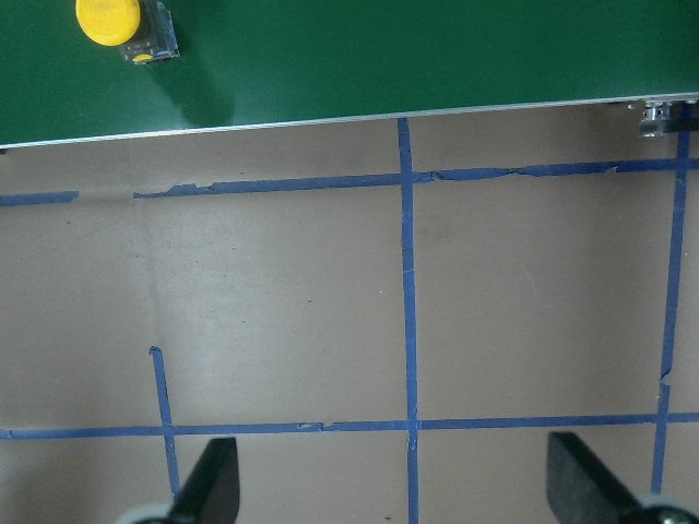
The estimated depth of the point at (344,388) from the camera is 19 in.
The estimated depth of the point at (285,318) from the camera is 19 in.
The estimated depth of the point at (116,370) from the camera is 20 in.
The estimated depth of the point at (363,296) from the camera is 19 in.
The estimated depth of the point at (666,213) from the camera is 18 in.
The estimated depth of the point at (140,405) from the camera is 20 in.
